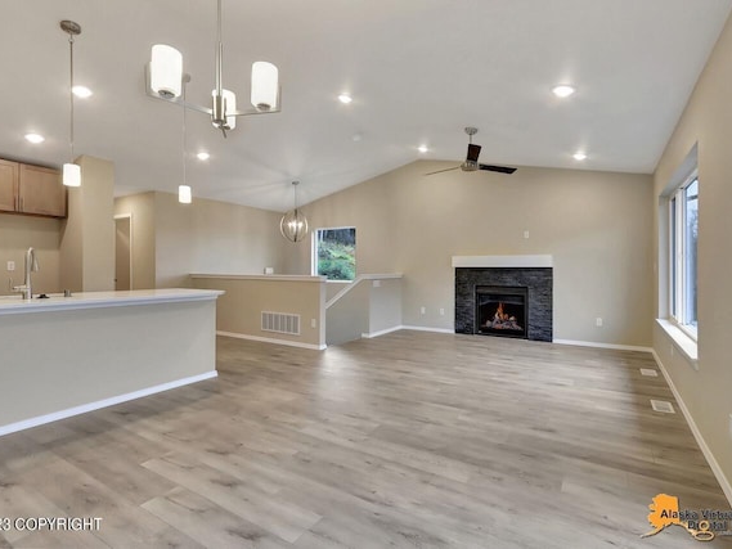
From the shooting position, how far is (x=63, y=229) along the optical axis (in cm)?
541

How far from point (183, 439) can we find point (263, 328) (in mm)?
3472

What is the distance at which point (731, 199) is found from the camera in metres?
2.00

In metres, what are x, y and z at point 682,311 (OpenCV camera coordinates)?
(3.36, 0.40, 4.09)

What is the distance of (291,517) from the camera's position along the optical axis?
6.12 feet

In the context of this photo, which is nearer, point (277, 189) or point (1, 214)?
point (1, 214)

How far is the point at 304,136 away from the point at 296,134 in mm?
148

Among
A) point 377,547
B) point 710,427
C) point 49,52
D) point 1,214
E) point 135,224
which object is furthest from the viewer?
point 135,224

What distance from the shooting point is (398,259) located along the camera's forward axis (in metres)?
7.62

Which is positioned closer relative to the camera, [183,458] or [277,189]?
[183,458]

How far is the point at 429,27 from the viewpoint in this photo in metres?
2.61

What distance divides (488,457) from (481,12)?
2.73m

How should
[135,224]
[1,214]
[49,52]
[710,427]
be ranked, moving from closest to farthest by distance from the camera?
[710,427] < [49,52] < [1,214] < [135,224]

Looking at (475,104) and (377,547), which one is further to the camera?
(475,104)

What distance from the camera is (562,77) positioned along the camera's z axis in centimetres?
292

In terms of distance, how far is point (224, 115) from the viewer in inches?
86.3

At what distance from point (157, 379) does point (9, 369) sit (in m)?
1.10

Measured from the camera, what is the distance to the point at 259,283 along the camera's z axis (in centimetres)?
622

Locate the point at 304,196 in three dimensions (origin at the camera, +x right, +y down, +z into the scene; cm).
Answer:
(-129, -165, 827)

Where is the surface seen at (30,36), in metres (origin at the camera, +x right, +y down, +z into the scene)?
(-2.45, -1.74, 2.93)

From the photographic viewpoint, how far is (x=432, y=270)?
722 cm

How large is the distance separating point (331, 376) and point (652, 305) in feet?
14.8

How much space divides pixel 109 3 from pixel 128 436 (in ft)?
9.59
